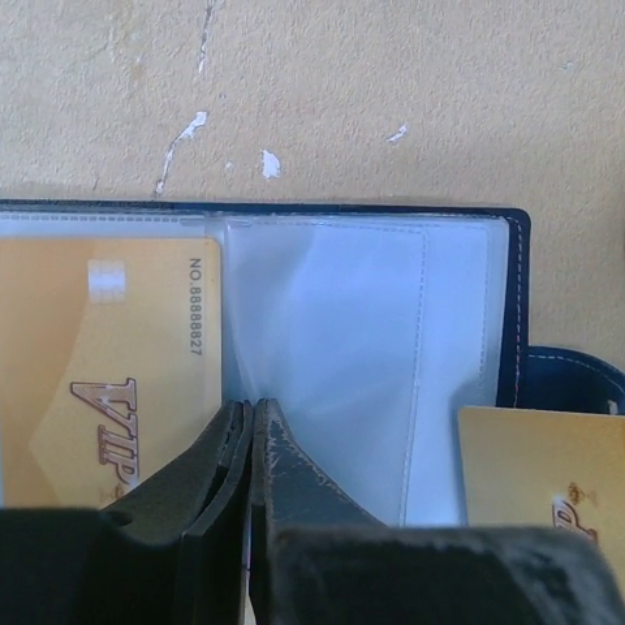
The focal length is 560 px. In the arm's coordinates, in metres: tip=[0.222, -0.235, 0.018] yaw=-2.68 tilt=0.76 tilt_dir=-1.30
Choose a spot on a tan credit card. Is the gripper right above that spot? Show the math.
Tan credit card: pixel (598, 475)
Spot straight below the gripper: (250, 405)
Error right in the image ≈ 0.075 m
Error up in the image ≈ -0.009 m
Image right, in the arm's axes = (cos(yaw), sin(yaw)) = (cos(-2.68), sin(-2.68)) = (-0.895, -0.445)
Image up, in the arm's axes = (-sin(yaw), cos(yaw)) = (0.445, -0.895)
Move = error right × image right + error up × image up = 0.075 × (-0.895, -0.445) + (-0.009) × (0.445, -0.895) = (-0.071, -0.025) m
New position = tip + move = (0.222, -0.235) + (-0.071, -0.025) = (0.151, -0.260) m
Length of the move = √((-0.071)² + (-0.025)²) = 0.075 m
Lined up (within 0.02 m)? 0.075 ≥ 0.02, so no
